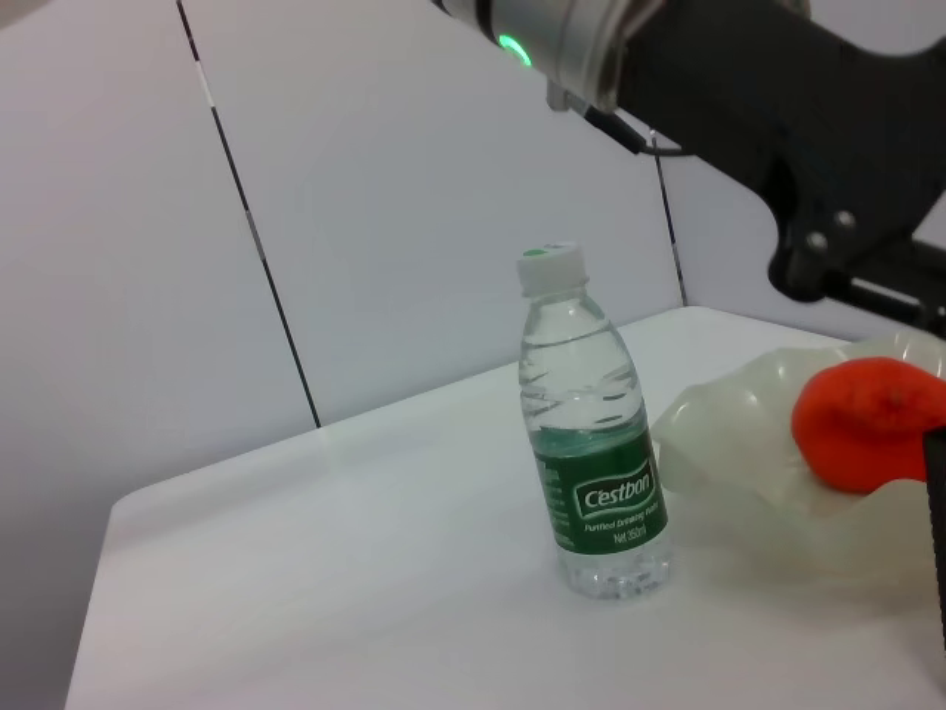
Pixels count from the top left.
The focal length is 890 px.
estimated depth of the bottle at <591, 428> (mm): 427
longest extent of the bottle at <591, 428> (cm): 18.0
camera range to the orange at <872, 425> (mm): 465
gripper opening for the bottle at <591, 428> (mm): 59
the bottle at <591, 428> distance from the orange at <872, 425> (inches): 6.0
